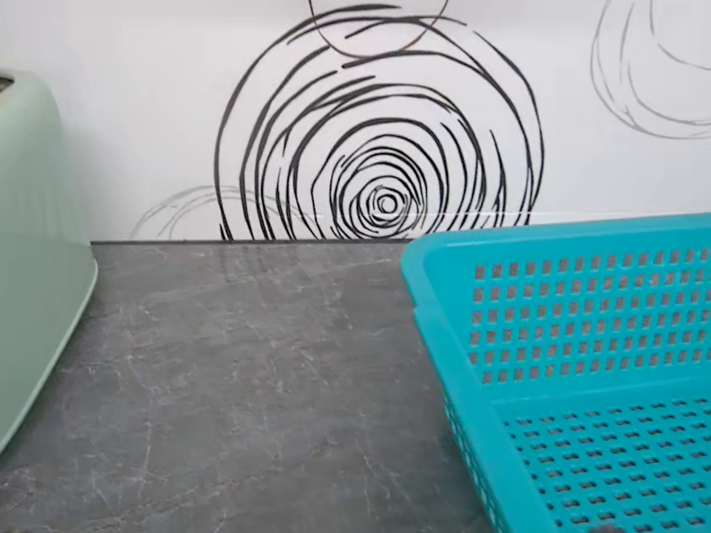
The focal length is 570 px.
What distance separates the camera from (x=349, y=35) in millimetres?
478

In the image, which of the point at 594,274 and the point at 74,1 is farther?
the point at 74,1

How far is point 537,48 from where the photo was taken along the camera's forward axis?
506 mm

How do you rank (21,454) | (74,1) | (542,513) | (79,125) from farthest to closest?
(79,125), (74,1), (21,454), (542,513)

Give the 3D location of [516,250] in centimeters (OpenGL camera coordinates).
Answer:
(9.3, 1.0, -34.4)

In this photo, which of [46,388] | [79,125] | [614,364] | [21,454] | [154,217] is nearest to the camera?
[21,454]

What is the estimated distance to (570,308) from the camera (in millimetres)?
368

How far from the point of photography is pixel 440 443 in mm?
355

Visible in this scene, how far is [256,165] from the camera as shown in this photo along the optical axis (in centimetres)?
52.3

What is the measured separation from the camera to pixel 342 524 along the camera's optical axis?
30.9 centimetres

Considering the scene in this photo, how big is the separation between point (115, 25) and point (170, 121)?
0.282ft

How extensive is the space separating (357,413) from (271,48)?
29.3 centimetres

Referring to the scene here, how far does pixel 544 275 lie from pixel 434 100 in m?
0.223

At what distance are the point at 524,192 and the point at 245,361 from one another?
12.85 inches

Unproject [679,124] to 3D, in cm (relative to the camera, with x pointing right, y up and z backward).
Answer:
(30.1, 12.7, -55.7)

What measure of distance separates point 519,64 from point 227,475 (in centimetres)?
40.0

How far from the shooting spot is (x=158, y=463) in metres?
0.328

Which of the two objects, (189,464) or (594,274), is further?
(594,274)

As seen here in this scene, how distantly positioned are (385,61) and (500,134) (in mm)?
129

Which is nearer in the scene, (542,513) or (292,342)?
(542,513)

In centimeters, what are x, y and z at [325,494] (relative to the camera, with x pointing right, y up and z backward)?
(-1.8, -11.8, -32.2)

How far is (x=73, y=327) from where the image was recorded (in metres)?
0.380

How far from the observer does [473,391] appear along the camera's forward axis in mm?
241
